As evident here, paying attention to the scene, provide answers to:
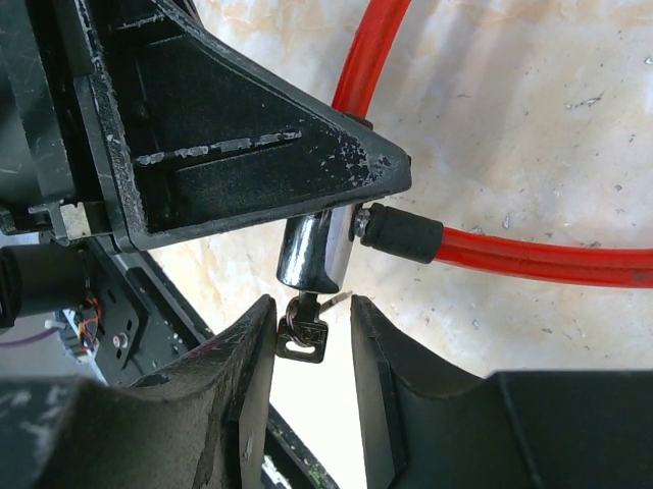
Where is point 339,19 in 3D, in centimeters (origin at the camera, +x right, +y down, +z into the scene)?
(0.7, -11.8, 20.5)

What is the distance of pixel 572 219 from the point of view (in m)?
0.15

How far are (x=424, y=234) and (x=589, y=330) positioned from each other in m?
0.08

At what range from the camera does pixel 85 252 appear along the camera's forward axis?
364 millimetres

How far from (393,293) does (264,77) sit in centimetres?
12.4

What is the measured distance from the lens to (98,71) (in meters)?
0.10

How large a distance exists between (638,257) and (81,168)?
6.92 inches

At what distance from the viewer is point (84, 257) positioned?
0.36 m

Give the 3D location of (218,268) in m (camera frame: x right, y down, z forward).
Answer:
(-0.075, 0.014, 0.279)

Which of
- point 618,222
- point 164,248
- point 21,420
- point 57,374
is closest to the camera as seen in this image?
point 21,420

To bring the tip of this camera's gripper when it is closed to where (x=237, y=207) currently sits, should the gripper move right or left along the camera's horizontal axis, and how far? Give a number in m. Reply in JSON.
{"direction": "left", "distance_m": 0.023}

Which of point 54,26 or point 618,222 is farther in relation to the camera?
point 618,222

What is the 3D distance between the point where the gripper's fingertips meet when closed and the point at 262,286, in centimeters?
11.2

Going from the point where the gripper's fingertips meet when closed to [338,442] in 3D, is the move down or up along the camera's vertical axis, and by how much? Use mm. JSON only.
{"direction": "down", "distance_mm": 93}

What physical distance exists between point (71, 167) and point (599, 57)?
17.9 centimetres

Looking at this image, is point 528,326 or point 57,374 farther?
point 57,374

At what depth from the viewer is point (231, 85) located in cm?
11.7

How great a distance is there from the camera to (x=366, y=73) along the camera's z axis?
132 mm

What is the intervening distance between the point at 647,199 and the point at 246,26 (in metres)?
0.23

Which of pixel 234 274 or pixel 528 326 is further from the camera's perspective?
pixel 234 274

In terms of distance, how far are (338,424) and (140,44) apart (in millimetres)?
206

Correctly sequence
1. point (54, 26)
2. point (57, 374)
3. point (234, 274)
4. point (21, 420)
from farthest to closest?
1. point (57, 374)
2. point (234, 274)
3. point (54, 26)
4. point (21, 420)

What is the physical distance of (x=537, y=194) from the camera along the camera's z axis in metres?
0.16

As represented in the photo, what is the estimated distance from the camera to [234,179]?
0.12 metres

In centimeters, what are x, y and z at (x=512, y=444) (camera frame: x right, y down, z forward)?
(1.6, 1.7, 3.4)

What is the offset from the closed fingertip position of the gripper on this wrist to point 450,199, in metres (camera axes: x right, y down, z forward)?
(0.060, -0.042, 0.031)

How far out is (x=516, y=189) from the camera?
0.16m
